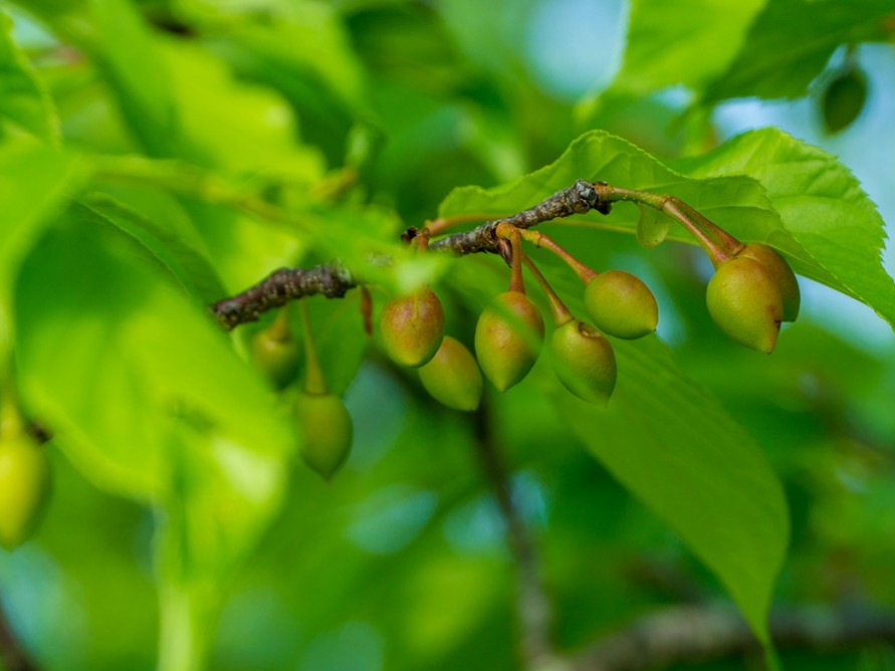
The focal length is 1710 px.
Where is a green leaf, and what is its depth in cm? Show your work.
Position in the image: (690, 472)
Edge pixels: (616, 343), (767, 642)
Apparent span = √((767 − 616)² + (642 − 343)²) = 335 px
Real span ≈ 4.4 cm
Distance from the camera = focal length × real span ÷ apparent span = 1710 × 4.4 ÷ 335 = 22.5 cm
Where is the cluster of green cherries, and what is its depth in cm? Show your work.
Position in the image: (519, 336)
Edge pixels: (280, 385), (795, 282)
Apparent span = √((795 − 280)² + (385 − 282)²) = 525 px
Real span ≈ 5.8 cm
Distance from the camera = focal length × real span ÷ apparent span = 1710 × 5.8 ÷ 525 = 18.9 cm
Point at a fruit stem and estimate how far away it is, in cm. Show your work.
Position in the image: (682, 215)
Edge pixels: (596, 183), (739, 251)
Apparent span = √((739 − 596)² + (251 − 183)²) = 158 px
Real span ≈ 1.7 cm
Distance from the camera = focal length × real span ÷ apparent span = 1710 × 1.7 ÷ 158 = 18.4 cm
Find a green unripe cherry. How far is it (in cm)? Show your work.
Position in the image: (10, 485)
Edge pixels: (8, 548), (12, 426)
Apparent span = √((12 − 8)² + (548 − 426)²) = 122 px
Real span ≈ 1.2 cm
Distance from the camera = focal length × real span ÷ apparent span = 1710 × 1.2 ÷ 122 = 16.8 cm
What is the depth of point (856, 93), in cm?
28.3
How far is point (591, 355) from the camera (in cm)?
18.9
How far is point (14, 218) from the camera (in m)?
0.152
